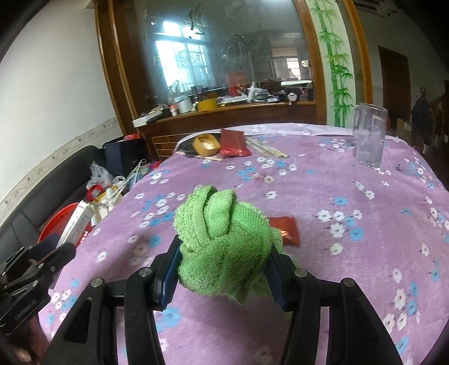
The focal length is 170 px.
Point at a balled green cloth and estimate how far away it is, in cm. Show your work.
Pixel: (222, 233)
Endpoints: (176, 233), (269, 253)
Span in pixels = √((269 - 176)² + (253 - 233)²) = 95 px
True span ≈ 5.5 cm
Distance from the camera = focal length × true span / span in pixels = 170 × 5.5 / 95 = 9.8 cm
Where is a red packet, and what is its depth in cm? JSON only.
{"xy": [286, 229], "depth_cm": 20.2}
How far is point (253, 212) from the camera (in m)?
0.10
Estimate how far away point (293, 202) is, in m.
0.27
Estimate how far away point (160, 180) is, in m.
0.43
